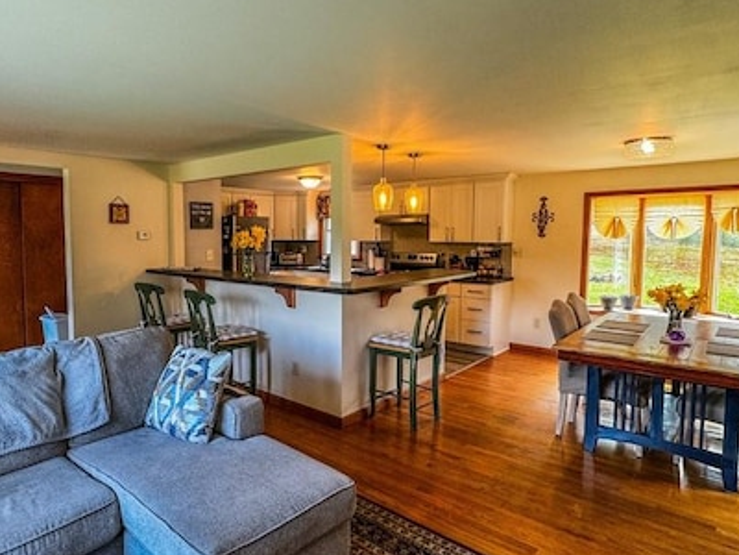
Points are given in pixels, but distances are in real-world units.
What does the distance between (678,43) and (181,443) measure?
2617mm

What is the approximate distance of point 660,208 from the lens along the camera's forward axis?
18.9 feet

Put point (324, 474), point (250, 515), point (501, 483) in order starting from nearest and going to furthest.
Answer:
1. point (250, 515)
2. point (324, 474)
3. point (501, 483)

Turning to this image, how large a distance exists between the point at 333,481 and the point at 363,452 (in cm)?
143

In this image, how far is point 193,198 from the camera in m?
5.22

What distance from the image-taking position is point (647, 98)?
114 inches

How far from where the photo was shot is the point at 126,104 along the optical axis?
2.56 m

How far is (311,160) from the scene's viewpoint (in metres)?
3.73

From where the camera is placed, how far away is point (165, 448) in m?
2.03

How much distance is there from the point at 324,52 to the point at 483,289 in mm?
4644

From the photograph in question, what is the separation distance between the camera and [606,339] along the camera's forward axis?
3784 mm

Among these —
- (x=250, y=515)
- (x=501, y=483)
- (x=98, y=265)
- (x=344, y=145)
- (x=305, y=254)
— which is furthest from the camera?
(x=305, y=254)

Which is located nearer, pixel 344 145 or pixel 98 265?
pixel 344 145

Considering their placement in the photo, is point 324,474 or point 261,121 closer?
point 324,474

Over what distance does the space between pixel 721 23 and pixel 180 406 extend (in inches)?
102

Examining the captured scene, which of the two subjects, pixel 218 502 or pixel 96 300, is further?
pixel 96 300

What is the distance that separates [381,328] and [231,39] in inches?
110

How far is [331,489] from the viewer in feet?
6.23

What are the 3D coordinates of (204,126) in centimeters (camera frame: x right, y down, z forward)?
(-116, -104, 317)

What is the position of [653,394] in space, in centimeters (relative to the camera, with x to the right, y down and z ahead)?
(175, 74, 343)

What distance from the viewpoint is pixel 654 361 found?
320 cm

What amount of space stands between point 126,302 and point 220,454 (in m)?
3.36

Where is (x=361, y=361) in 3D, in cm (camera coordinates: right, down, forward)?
(-11, 67, 393)
